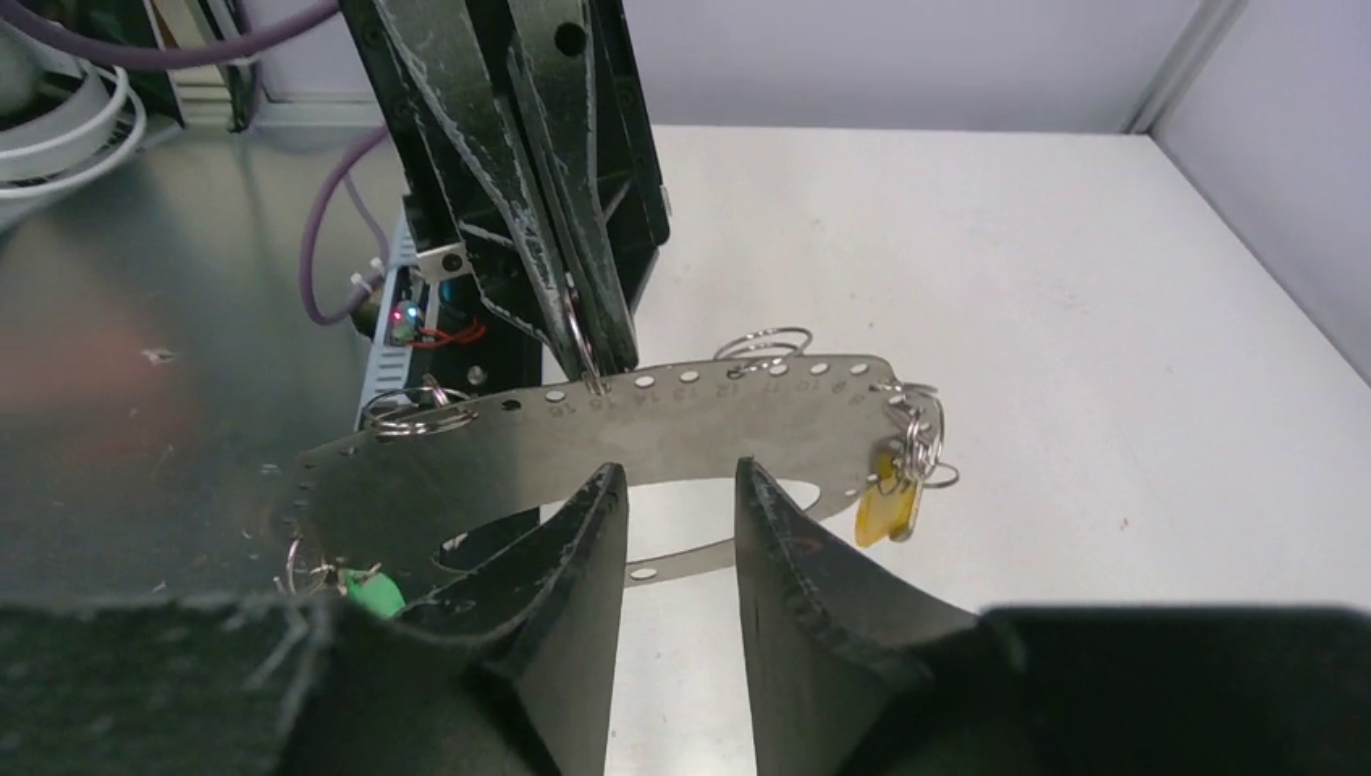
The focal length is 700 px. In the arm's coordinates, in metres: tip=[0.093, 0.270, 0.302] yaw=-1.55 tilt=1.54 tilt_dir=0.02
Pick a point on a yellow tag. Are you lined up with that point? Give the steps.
Yellow tag: pixel (901, 493)
Spot straight below the gripper: (644, 751)
Offset right in the picture ~ 0.056 m
Offset up in the picture ~ 0.009 m
Picture right, in the arm's axes = (cos(yaw), sin(yaw)) = (cos(-1.55), sin(-1.55)) = (0.021, -1.000)
Picture up, in the arm's axes = (-sin(yaw), cos(yaw)) = (1.000, 0.021)
Move = offset right * picture right + offset up * picture up = 0.056 * (0.021, -1.000) + 0.009 * (1.000, 0.021) = (0.010, -0.056) m
Target = tip + move = (0.093, 0.270) + (0.010, -0.056) = (0.103, 0.214) m
Length of the move = sqrt(0.010**2 + (-0.056)**2) = 0.057 m
Lined up (within 0.02 m)? 0.057 >= 0.02, so no
